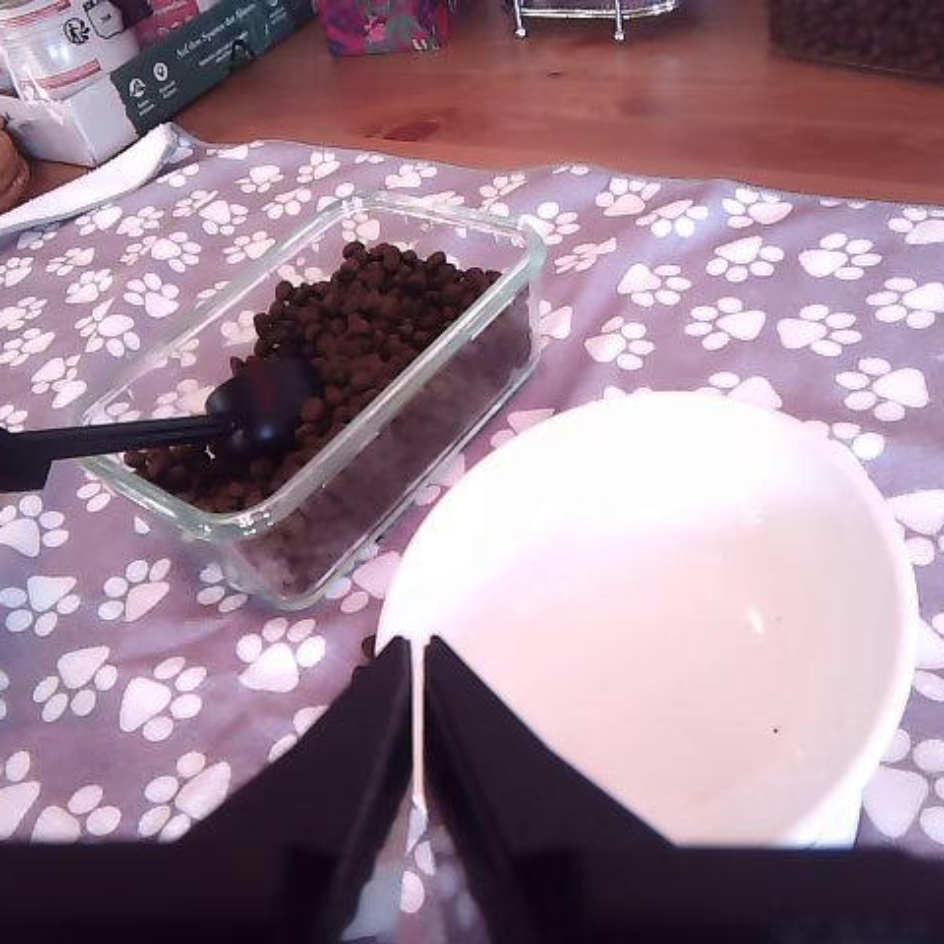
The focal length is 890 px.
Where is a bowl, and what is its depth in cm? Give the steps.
Location: (671, 575)
Edges: (482, 460), (892, 734)
Size in pixels = √((892 − 482)² + (734 − 460)²) = 493 px
Real size ≈ 12.5 cm
Depth = focal length × real size ÷ size in pixels = 890 × 12.5 ÷ 493 = 22.6 cm
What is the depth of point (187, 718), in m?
0.31
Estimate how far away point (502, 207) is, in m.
0.49
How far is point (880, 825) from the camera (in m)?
0.23
